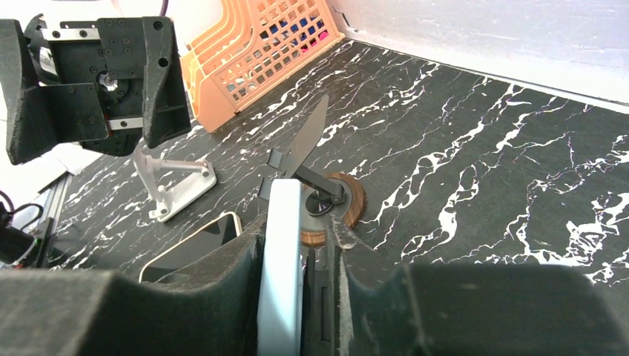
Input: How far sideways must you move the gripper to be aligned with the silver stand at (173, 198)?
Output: left: 21.3 cm
